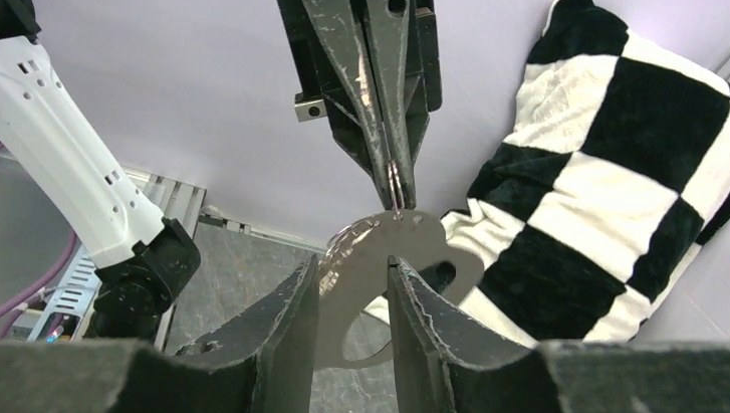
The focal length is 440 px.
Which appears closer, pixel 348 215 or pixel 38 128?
pixel 38 128

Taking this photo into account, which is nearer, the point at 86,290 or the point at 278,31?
the point at 86,290

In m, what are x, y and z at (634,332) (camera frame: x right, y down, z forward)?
(0.388, 0.181, 0.624)

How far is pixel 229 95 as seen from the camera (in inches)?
26.20

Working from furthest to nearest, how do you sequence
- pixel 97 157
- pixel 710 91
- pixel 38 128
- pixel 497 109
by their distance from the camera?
pixel 497 109 > pixel 710 91 > pixel 97 157 > pixel 38 128

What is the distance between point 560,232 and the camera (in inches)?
23.83

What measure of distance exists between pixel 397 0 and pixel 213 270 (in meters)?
0.522

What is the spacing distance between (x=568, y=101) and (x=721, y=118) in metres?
0.193

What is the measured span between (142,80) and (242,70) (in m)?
0.147

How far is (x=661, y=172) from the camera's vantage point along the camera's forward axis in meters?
0.595

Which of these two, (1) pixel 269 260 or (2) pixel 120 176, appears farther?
(1) pixel 269 260

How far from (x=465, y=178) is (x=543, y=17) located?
0.945ft

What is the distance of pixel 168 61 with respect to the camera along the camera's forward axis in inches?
24.61

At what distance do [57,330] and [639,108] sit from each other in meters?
0.762

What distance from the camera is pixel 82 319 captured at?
472 mm

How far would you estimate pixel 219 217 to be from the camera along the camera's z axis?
0.748 m

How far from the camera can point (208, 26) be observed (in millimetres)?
607

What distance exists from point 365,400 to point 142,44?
0.575m

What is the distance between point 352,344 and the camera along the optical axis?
0.621 m

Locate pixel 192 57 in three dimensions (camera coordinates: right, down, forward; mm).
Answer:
(-251, -215, 627)

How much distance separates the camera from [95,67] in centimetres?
61.5

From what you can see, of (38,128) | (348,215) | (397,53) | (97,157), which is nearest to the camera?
(397,53)

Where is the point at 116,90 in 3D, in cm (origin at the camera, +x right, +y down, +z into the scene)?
(-36.8, -17.1, 63.7)
